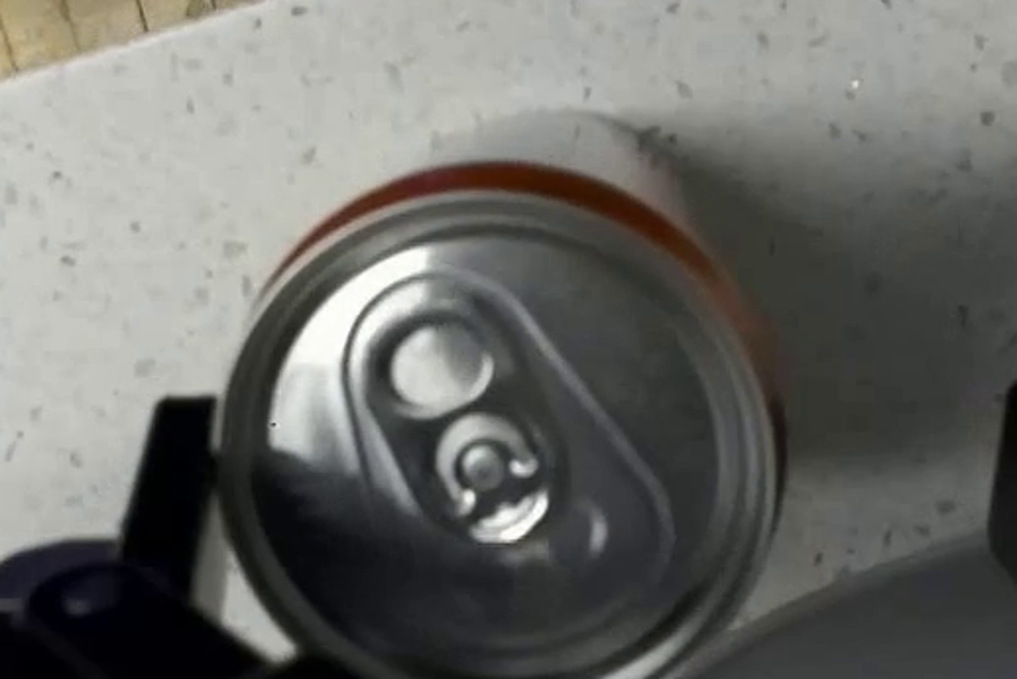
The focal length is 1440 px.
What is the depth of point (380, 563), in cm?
14.2
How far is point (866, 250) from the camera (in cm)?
22.7
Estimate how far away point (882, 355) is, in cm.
22.9
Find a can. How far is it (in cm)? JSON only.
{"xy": [498, 443], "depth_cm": 13.8}
